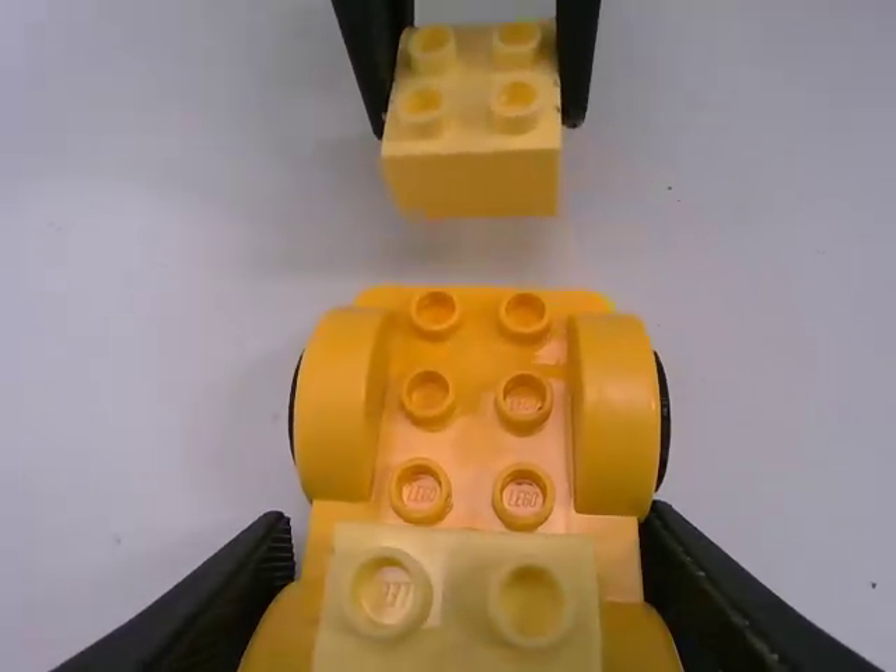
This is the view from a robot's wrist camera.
How far must the fingertips go to be at the pale yellow block at <455, 616> in millimetres?
Answer: 27 millimeters.
